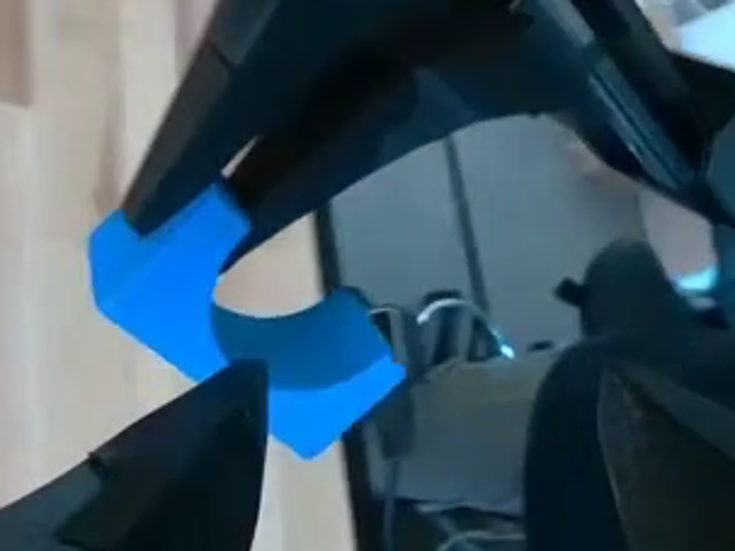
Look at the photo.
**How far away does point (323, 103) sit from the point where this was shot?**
I'd say 15.3 centimeters.

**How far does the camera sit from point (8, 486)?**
About 31.8 centimeters.

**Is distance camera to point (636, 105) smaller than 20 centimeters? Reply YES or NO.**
YES

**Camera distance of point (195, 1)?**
Roughly 47.8 centimeters from the viewpoint.

